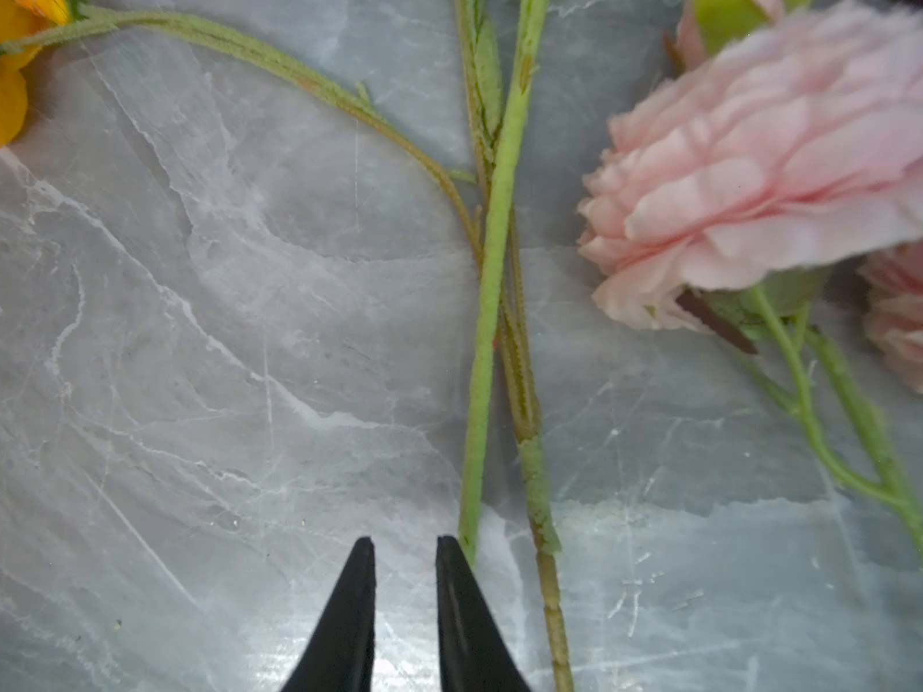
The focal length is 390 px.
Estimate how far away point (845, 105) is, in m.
0.067
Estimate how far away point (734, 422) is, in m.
0.119
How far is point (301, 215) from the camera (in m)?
0.144
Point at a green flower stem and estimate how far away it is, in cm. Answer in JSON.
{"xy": [489, 289], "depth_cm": 11.7}
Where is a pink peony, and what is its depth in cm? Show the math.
Location: (773, 164)
Endpoints: (734, 44), (818, 265)
Size in pixels = √((818 - 734)² + (265 - 44)²) = 236 px
Real size ≈ 4.2 cm
Distance from the camera = focal length × real size / size in pixels = 390 × 4.2 / 236 = 6.9 cm
